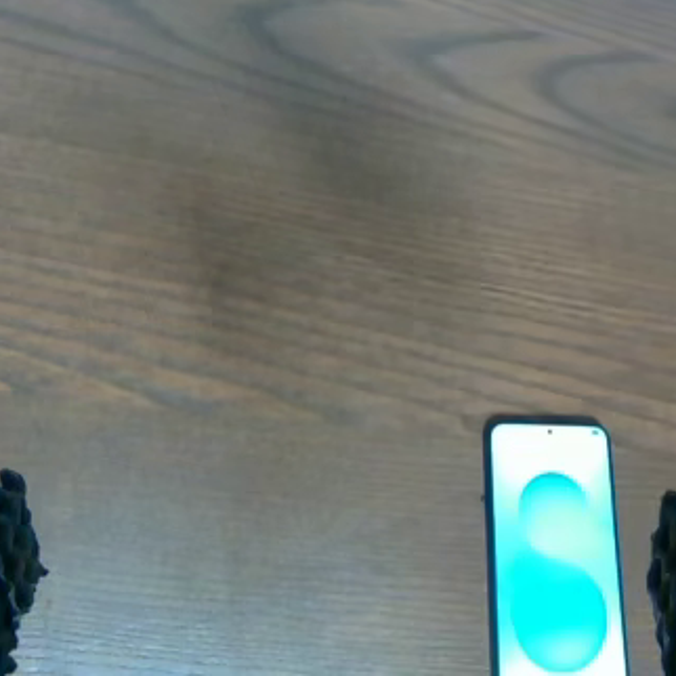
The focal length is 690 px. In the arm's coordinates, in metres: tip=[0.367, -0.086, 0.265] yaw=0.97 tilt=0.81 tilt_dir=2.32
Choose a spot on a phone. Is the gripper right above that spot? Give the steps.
Phone: pixel (553, 559)
Where the gripper would land: (228, 530)
Error right in the image ~ 0.176 m
Error up in the image ~ -0.014 m
Image right, in the arm's axes = (cos(yaw), sin(yaw)) = (cos(0.97), sin(0.97)) = (0.565, 0.825)
Image up, in the arm's axes = (-sin(yaw), cos(yaw)) = (-0.825, 0.565)
Move = error right * image right + error up * image up = 0.176 * (0.565, 0.825) + (-0.014) * (-0.825, 0.565) = (0.111, 0.137) m
Target = tip + move = (0.367, -0.086) + (0.111, 0.137) = (0.478, 0.051) m
Distance to move = sqrt(0.111**2 + 0.137**2) = 0.176 m
Lined up (within 0.02 m)? 0.176 >= 0.02, so no
